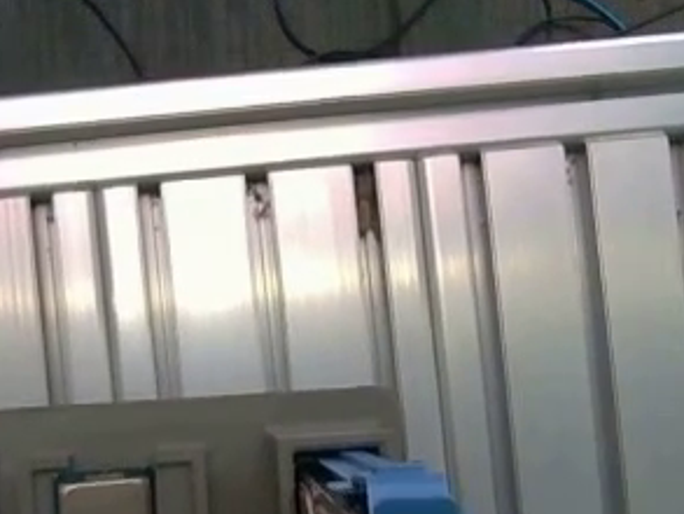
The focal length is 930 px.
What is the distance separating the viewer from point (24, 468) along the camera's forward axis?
30.6 cm

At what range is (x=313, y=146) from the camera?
353 millimetres

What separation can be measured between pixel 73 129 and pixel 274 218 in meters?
0.081

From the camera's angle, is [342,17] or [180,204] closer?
[180,204]

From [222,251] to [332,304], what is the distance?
0.045m

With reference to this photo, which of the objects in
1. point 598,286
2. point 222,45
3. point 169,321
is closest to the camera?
point 169,321

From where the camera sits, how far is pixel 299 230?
349 millimetres

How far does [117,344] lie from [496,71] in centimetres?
17.4

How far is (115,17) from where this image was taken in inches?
47.98

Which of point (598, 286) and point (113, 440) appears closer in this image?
point (113, 440)

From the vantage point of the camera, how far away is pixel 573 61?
1.211 ft

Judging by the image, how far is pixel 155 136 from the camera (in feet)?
1.145

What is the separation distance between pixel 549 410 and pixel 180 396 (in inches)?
5.40

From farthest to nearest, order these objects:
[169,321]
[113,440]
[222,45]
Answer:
[222,45]
[169,321]
[113,440]

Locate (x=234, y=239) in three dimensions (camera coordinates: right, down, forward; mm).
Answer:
(-40, -6, 346)

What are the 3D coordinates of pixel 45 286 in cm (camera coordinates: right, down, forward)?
(-11.1, 1.1, 34.0)

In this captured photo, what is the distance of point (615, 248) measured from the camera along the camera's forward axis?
0.363m

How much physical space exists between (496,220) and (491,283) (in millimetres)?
23

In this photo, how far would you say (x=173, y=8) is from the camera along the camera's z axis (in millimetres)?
1230

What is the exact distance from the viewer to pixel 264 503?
1.050ft

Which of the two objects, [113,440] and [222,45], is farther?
[222,45]

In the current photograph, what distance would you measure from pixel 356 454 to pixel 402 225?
10.2cm

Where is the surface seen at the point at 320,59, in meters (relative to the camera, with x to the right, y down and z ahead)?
(-0.030, -0.252, 1.245)
